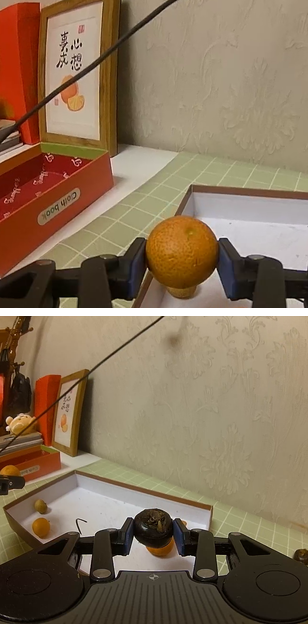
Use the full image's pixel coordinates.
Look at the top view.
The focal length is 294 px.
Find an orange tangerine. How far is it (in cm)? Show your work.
Location: (181, 251)
Edge pixels: (157, 281), (205, 224)
Size in the image = √((205 − 157)² + (281 − 224)²) = 75 px
Real size ≈ 3.7 cm
Distance from the camera = focal length × real size ÷ size in the image = 294 × 3.7 ÷ 75 = 14.5 cm
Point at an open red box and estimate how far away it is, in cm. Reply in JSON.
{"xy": [33, 207], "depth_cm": 30.7}
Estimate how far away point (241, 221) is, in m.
0.355
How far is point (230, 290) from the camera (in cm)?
11.0
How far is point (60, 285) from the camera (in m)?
0.093
